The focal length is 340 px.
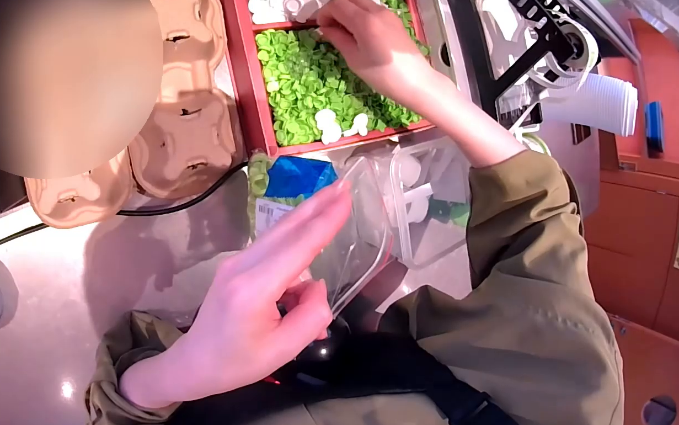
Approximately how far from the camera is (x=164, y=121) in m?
0.24

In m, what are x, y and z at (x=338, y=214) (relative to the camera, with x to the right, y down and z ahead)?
(0.000, 0.001, 0.179)

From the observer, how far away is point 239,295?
0.15 m

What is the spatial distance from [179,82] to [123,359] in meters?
0.27

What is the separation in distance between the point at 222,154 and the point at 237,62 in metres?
0.11

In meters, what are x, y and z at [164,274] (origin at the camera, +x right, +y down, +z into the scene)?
(-0.178, 0.063, 0.312)

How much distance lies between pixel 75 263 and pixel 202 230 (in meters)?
0.14

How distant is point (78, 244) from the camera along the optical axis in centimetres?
25.7

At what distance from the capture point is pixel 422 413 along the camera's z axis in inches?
7.89

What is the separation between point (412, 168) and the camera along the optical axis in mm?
413

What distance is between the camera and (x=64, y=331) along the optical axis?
25.1 cm

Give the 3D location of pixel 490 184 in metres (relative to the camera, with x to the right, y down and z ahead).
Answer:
(0.144, -0.027, 0.299)

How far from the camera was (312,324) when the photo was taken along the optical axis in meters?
0.17

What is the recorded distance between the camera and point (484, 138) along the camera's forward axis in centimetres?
27.1

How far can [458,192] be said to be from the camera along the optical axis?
413 millimetres
